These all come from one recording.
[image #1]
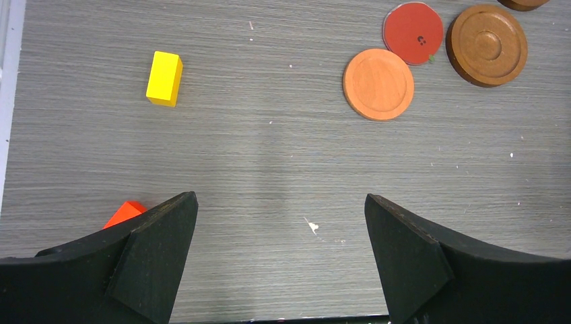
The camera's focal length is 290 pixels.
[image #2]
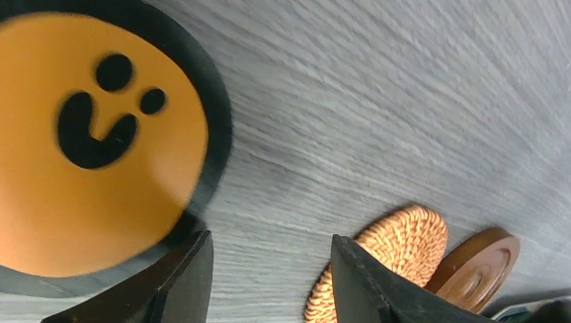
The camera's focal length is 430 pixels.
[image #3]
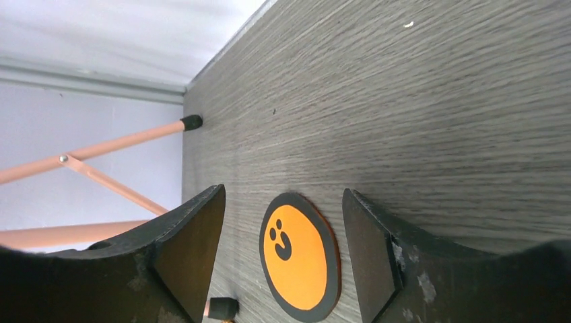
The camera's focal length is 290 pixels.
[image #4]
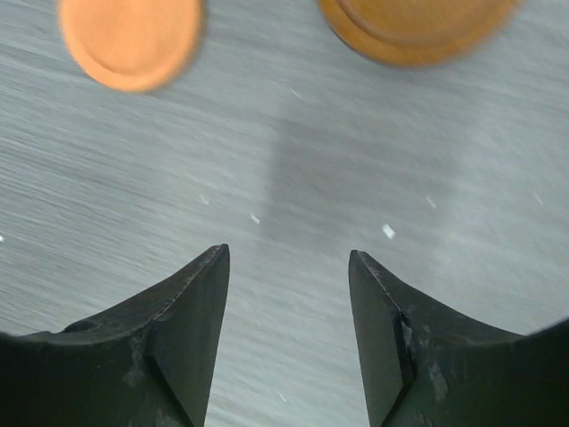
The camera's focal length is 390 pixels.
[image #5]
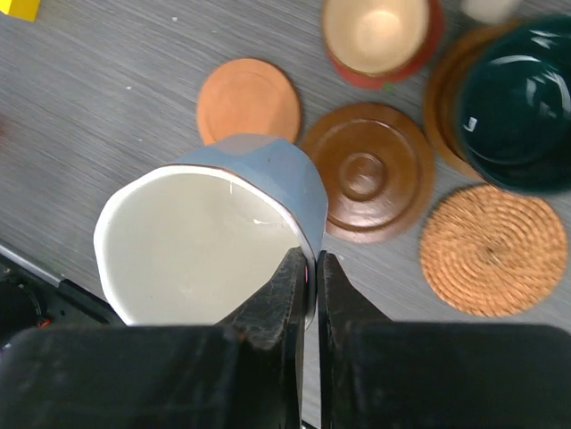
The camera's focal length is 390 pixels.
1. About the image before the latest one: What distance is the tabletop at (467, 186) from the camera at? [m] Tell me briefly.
Roughly 0.21 m from the viewpoint.
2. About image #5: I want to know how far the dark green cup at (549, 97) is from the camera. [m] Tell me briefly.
Approximately 0.23 m.
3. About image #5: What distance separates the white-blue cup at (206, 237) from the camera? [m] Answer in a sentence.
It's 0.18 m away.
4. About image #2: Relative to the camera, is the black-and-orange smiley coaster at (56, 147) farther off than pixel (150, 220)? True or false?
false
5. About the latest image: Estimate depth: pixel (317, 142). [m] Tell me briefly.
Around 0.30 m.
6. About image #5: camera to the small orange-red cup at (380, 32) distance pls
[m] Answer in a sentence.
It's about 0.23 m away.
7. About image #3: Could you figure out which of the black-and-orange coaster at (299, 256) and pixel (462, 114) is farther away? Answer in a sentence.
The black-and-orange coaster at (299, 256) is more distant.
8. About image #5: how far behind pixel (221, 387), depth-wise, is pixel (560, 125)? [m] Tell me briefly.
Roughly 0.20 m farther from the camera.
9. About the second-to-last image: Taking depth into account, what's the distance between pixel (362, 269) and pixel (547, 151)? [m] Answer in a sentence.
They're about 0.15 m apart.
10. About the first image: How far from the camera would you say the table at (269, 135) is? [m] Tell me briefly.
Close to 0.33 m.
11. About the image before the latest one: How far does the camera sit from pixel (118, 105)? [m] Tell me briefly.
Depth: 0.25 m.
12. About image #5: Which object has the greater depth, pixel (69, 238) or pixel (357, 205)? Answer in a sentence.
I'd go with pixel (69, 238).
